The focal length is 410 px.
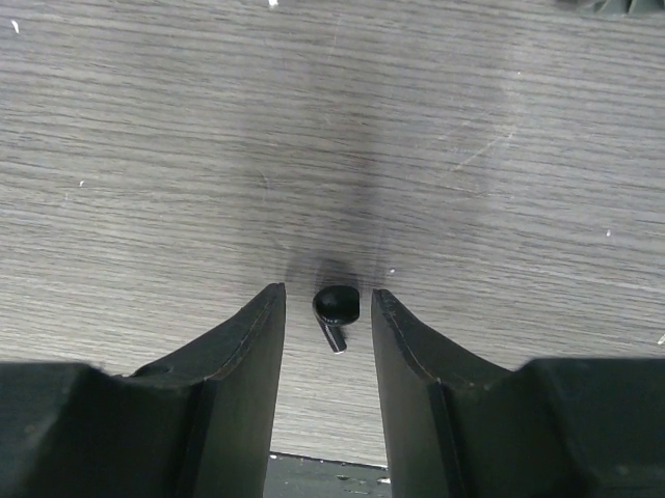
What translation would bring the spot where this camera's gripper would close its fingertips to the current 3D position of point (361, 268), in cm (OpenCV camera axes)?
(1.3, -1.1, 0.3)

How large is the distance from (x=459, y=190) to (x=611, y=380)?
0.363 feet

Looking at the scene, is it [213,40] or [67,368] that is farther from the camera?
[213,40]

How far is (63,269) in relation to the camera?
160 mm

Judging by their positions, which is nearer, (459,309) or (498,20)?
(498,20)

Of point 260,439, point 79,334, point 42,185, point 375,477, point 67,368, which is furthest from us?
point 375,477

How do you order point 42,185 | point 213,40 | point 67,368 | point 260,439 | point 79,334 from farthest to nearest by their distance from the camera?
point 79,334
point 42,185
point 213,40
point 260,439
point 67,368

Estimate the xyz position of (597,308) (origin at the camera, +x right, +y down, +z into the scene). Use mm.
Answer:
(101, 23, 154)

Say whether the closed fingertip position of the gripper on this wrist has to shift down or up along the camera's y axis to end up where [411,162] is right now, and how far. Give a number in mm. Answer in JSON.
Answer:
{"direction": "up", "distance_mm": 46}

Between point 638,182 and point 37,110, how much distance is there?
201 millimetres

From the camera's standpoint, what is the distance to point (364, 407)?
0.596ft

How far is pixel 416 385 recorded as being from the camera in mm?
68

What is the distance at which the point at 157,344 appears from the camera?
173 mm

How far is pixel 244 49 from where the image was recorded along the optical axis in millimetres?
123

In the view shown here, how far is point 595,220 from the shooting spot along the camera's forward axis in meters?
0.139

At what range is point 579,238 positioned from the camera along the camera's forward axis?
0.142m

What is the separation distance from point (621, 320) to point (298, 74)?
0.150 metres

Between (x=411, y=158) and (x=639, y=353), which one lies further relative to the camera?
(x=639, y=353)

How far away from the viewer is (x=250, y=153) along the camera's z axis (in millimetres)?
136

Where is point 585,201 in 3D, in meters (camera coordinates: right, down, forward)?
(0.085, -0.016, 0.137)

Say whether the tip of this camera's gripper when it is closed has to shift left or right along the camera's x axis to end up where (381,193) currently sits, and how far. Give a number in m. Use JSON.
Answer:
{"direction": "right", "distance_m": 0.019}

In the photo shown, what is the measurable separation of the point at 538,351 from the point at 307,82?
5.35 inches

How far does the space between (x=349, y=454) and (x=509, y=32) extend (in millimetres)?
186

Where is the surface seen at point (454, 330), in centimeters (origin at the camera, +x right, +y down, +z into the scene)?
(4.8, 3.3, 16.2)

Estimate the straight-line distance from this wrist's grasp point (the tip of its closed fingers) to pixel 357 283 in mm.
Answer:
14

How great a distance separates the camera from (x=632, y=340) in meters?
0.159

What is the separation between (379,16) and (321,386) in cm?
14.3
